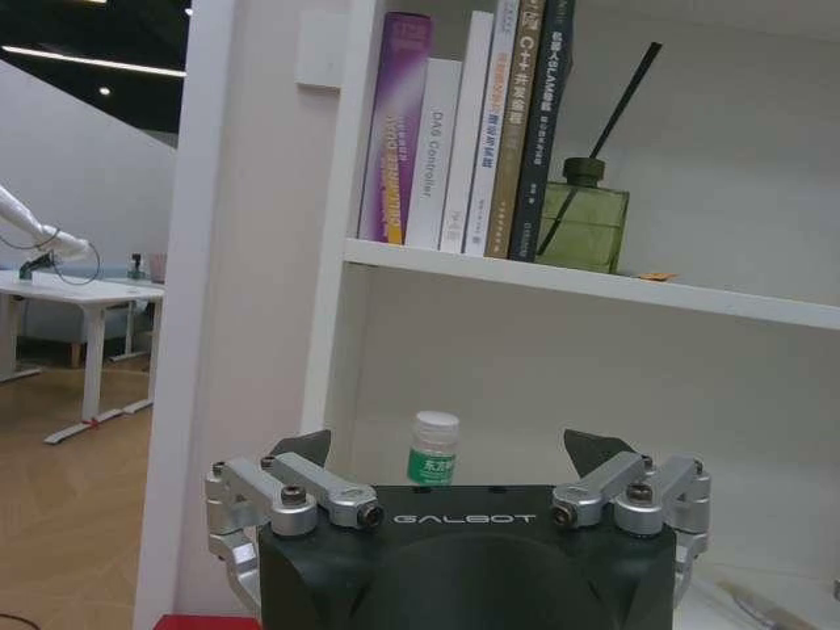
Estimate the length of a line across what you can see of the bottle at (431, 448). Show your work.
True size ≈ 3.5 cm
Edges: (411, 446), (454, 451)
Size in pixels = sqrt((454 - 411)^2 + (451 - 446)^2) = 43 px
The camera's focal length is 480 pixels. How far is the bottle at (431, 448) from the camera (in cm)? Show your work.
Depth = focal length * true size / size in pixels = 480 * 3.5 / 43 = 39.1 cm
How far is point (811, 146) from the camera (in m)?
0.548
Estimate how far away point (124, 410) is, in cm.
268.6
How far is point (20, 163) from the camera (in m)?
3.065
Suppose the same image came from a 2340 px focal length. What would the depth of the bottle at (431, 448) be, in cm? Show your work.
Depth = focal length * true size / size in pixels = 2340 * 3.5 / 43 = 190.5 cm
